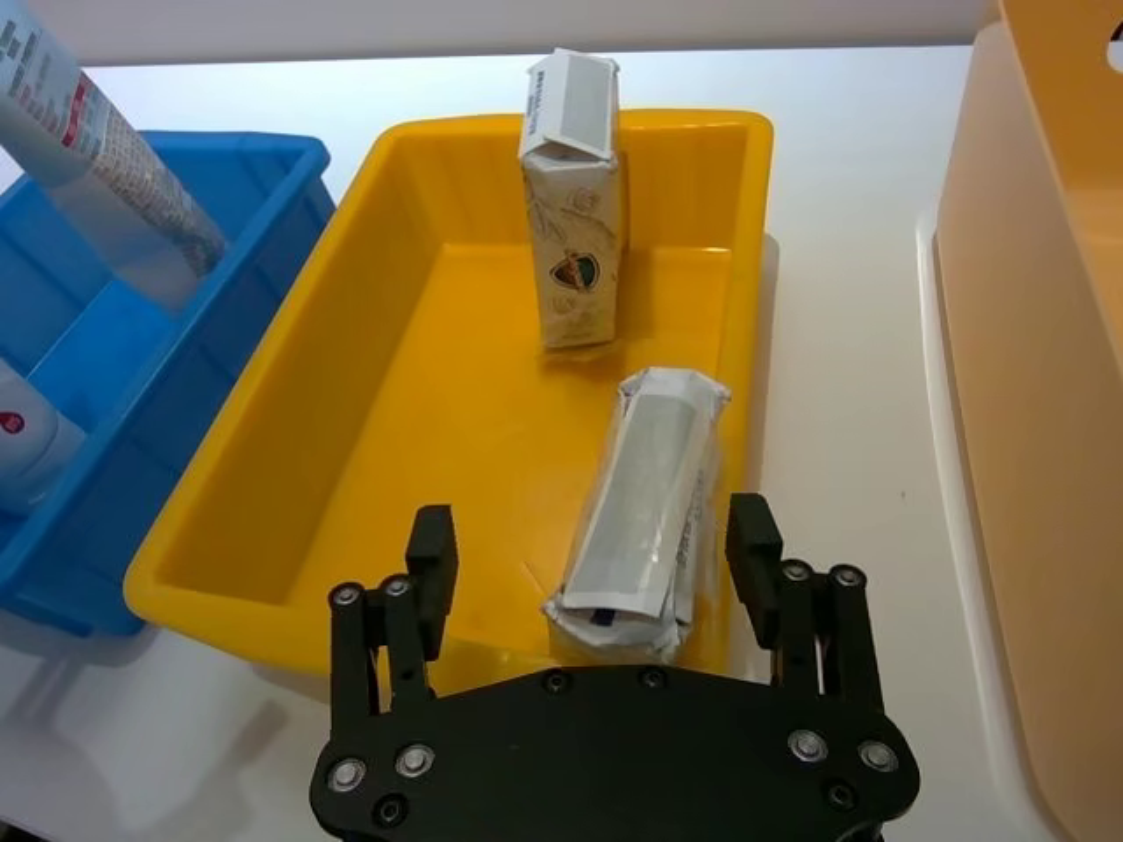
How long would a straight line from the leaning packet @ (650,474) to the upright cream packet @ (576,213) be?
Answer:
0.130 metres.
How wide must the gripper open to fit around the upright cream packet @ (576,213)?
Answer:
0.035 metres.
What would the upright cream packet @ (576,213) measure tip to tip?
Answer:
0.120 metres.
Which is nearer in depth, the leaning packet @ (650,474) or the upright cream packet @ (576,213)?
Answer:
The leaning packet.
